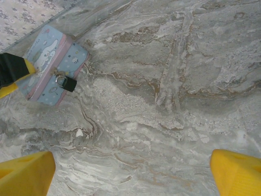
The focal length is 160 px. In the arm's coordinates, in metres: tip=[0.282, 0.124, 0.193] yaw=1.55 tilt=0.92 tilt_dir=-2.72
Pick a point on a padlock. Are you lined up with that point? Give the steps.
Padlock: pixel (65, 82)
Where the gripper would land if lowered straight down: (191, 157)
Error right in the image ≈ -0.260 m
Error up in the image ≈ 0.173 m
Image right, in the arm's axes = (cos(yaw), sin(yaw)) = (cos(1.55), sin(1.55)) = (0.021, 1.000)
Image up, in the arm's axes = (-sin(yaw), cos(yaw)) = (-1.000, 0.021)
Move = error right * image right + error up * image up = -0.260 * (0.021, 1.000) + 0.173 * (-1.000, 0.021) = (-0.178, -0.256) m
Goal = tip + move = (0.282, 0.124) + (-0.178, -0.256) = (0.104, -0.132) m
Distance to move = sqrt((-0.178)^2 + (-0.256)^2) = 0.312 m
Lined up (within 0.02 m)? 0.312 >= 0.02, so no
